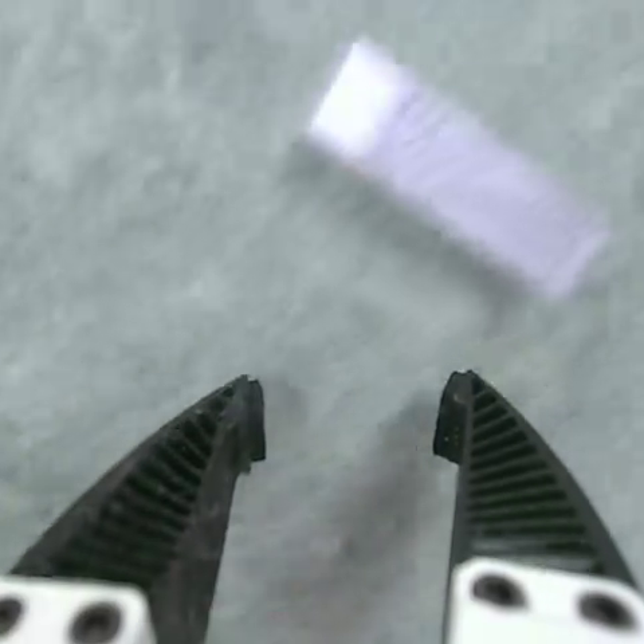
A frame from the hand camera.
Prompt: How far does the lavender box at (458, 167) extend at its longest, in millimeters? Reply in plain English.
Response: 67 mm or so.

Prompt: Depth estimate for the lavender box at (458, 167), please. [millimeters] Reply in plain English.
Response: I'd estimate 122 mm.

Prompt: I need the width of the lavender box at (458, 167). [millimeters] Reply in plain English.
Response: 21 mm, roughly.

